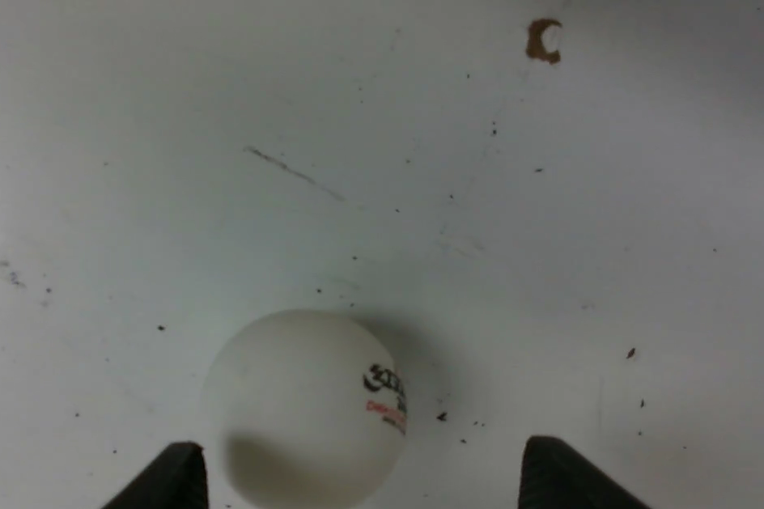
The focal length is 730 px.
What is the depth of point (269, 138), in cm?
16.2
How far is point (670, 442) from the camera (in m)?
0.17
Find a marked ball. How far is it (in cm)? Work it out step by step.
Position in the image: (304, 413)
Edge pixels: (262, 318), (350, 507)
Size in the image = √((350 - 262)² + (507 - 318)²) = 208 px
True size ≈ 3.9 cm
Depth = focal length × true size / size in the image = 730 × 3.9 / 208 = 13.7 cm
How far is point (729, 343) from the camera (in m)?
0.17
